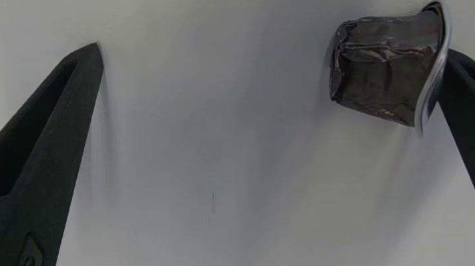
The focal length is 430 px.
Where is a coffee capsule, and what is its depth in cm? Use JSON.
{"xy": [387, 63], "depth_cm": 10.7}
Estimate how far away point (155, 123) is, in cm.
14.0
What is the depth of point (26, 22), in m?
0.121
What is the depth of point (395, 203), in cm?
16.0
